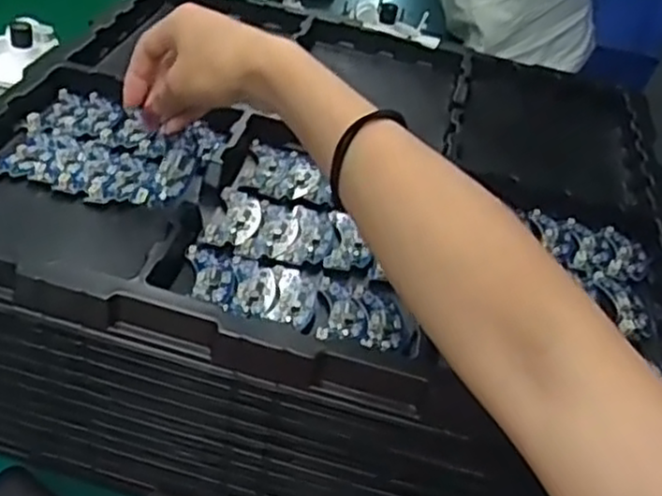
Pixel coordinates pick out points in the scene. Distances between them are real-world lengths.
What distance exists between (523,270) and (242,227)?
9.20 inches

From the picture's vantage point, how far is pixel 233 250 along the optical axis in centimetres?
48.2

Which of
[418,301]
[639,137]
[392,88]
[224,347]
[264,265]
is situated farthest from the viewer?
[392,88]

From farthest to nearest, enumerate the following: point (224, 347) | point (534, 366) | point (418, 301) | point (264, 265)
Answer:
point (264, 265), point (224, 347), point (418, 301), point (534, 366)

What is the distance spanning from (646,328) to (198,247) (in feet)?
0.993

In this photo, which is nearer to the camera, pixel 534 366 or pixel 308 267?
pixel 534 366

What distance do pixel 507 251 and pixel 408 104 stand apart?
0.464 metres

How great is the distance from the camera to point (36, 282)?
0.402 meters

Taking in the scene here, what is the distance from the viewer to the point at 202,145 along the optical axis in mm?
589

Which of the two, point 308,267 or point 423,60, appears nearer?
point 308,267

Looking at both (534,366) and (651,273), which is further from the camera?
(651,273)

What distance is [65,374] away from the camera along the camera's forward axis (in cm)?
44.1

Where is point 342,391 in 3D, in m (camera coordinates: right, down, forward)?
(0.006, 0.080, 0.403)

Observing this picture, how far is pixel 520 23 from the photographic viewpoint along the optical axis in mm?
1188

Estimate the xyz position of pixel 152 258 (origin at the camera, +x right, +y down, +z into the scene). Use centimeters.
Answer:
(-10.7, 0.7, 43.2)

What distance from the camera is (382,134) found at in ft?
1.217

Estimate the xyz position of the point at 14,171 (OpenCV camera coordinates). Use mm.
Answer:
(-221, -53, 507)

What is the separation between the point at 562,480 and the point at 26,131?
45.2 centimetres

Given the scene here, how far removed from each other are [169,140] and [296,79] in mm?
145

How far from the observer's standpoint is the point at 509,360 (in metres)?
0.315

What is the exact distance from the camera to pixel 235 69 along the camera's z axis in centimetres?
41.8

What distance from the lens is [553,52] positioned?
1260mm

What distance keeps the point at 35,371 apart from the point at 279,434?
0.160 m
